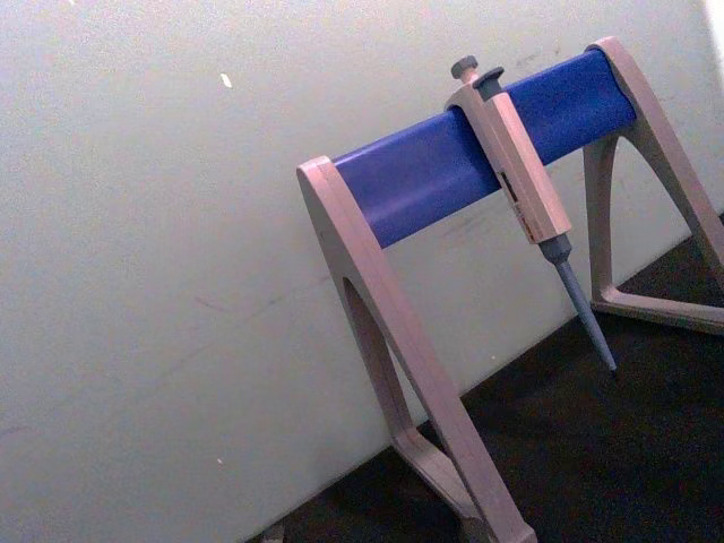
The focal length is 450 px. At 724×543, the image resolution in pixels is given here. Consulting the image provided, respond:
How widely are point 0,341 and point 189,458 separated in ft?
0.543

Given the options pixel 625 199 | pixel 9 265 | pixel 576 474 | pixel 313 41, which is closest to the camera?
pixel 576 474

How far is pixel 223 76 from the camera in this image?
342 millimetres

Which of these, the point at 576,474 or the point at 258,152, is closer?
the point at 576,474

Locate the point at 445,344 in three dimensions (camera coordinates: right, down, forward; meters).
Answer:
(0.078, 0.076, 0.428)

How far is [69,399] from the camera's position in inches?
13.17

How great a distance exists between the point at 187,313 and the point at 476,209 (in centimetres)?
27.7

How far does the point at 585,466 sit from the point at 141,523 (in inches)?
13.42

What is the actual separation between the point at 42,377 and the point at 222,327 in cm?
13.2

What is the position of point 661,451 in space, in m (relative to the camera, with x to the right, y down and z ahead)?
(0.155, 0.097, 0.229)

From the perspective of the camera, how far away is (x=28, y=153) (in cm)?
30.6

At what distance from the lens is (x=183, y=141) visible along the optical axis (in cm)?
33.9

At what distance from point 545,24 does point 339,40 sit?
0.706 feet

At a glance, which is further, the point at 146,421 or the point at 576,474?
the point at 146,421

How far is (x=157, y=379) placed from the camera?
0.354 metres

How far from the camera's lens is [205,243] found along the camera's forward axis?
0.354 metres

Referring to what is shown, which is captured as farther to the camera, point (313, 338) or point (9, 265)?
point (313, 338)

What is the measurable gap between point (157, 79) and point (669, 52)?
0.527 m

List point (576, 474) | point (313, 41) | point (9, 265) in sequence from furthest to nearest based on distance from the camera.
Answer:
point (313, 41) > point (9, 265) > point (576, 474)

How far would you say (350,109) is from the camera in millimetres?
380

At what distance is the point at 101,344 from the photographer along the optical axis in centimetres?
33.7

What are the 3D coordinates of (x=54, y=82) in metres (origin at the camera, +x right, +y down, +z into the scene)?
(-0.214, -0.127, 0.306)

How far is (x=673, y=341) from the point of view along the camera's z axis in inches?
12.16
